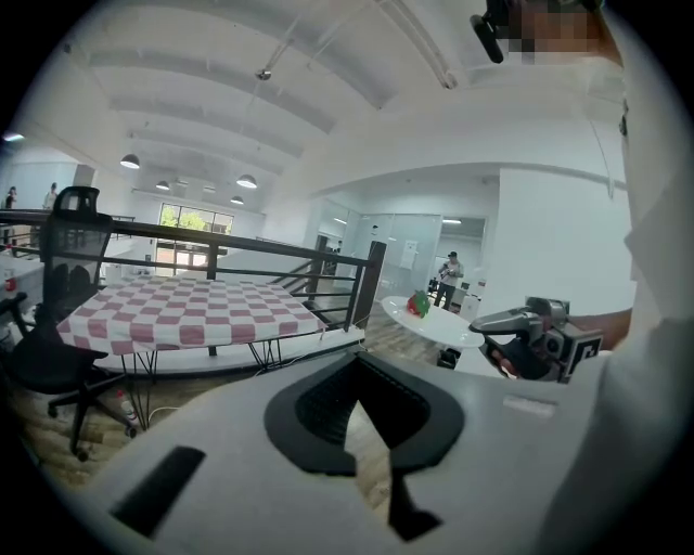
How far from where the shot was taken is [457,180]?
3034 mm

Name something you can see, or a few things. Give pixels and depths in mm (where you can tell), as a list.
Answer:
- plate (434, 320): 241 mm
- dark railing (271, 255)
- table (183, 308)

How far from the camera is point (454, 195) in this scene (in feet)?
10.18

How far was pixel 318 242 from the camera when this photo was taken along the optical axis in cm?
313.6

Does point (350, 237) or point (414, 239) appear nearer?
point (414, 239)

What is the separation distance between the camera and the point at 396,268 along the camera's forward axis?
414.4cm

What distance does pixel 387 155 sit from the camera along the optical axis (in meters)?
1.96

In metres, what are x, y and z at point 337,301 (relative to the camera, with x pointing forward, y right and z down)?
(3.795, -0.333, 0.608)

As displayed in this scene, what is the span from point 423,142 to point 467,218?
7.205 ft

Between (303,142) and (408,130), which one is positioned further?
(303,142)

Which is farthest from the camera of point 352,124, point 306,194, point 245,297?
point 306,194

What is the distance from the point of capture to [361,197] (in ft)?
16.29

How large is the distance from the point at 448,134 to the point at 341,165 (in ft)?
6.24

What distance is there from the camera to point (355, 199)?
482.1 cm

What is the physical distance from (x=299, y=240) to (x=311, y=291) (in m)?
1.52

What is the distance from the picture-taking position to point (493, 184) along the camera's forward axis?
2507 mm

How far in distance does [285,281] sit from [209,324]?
2497 mm

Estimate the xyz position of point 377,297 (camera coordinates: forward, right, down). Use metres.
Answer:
(4.475, 0.713, 0.598)
